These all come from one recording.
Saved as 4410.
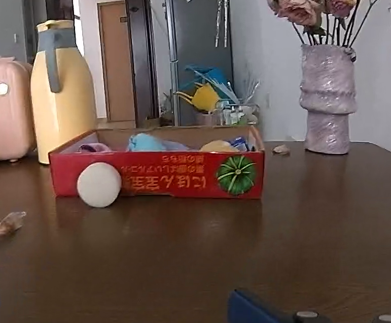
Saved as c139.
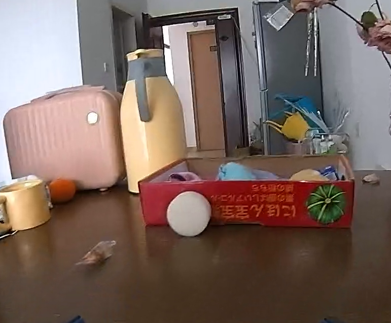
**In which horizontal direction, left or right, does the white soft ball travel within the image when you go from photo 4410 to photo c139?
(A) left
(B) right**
(B) right

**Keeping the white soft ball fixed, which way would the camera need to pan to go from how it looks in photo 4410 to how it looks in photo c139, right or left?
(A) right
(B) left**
(B) left

